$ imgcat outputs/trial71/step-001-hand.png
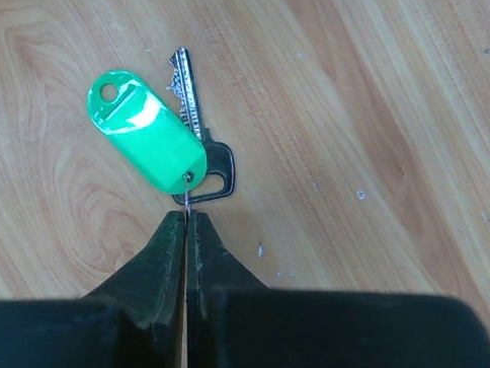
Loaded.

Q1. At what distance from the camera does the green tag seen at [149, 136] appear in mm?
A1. 138 mm

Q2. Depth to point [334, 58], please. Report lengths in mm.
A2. 152 mm

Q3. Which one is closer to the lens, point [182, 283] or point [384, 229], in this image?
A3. point [182, 283]

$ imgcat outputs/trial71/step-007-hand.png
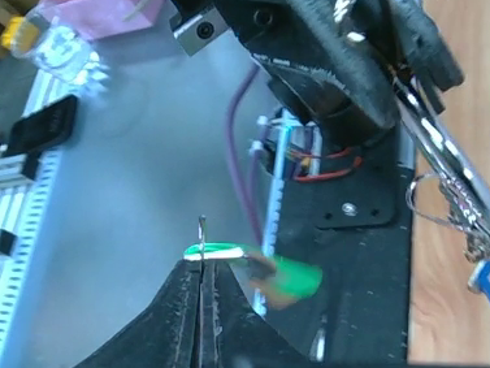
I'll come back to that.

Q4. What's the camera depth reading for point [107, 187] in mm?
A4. 664 mm

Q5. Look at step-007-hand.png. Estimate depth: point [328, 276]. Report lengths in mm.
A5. 459 mm

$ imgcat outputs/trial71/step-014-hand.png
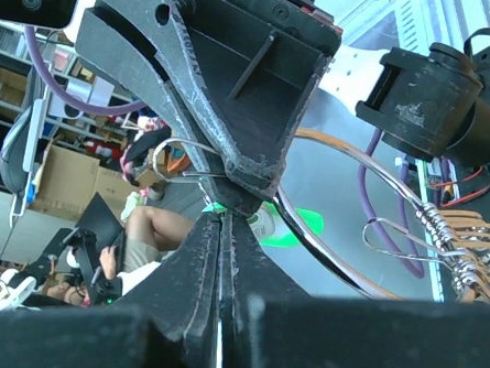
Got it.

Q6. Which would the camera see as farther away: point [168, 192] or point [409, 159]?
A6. point [168, 192]

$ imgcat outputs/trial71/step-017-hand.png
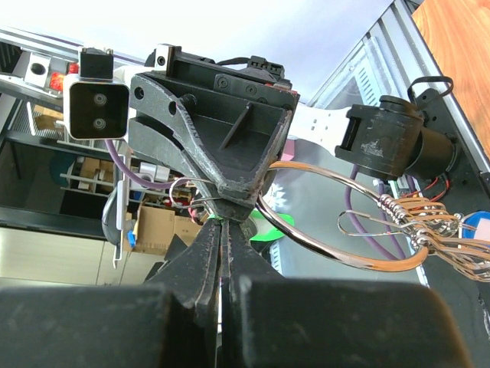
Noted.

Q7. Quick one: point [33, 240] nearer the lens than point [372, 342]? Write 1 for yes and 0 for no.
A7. 0

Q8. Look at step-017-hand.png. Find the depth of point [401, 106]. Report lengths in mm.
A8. 367 mm

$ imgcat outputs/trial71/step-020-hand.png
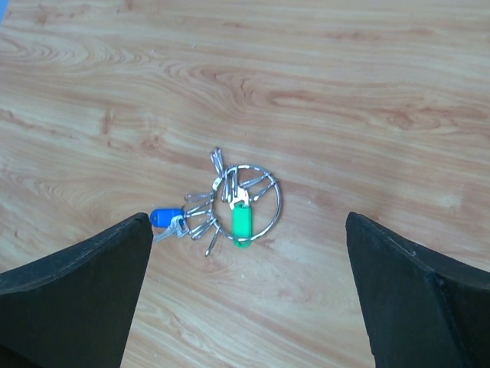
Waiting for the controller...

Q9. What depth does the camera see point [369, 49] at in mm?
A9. 340 mm

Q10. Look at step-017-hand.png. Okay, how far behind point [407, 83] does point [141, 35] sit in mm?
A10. 88 mm

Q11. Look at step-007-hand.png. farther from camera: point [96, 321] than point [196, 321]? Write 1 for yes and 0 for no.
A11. 1

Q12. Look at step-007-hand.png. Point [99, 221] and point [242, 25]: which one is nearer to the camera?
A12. point [242, 25]

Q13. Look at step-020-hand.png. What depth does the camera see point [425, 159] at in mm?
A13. 304 mm

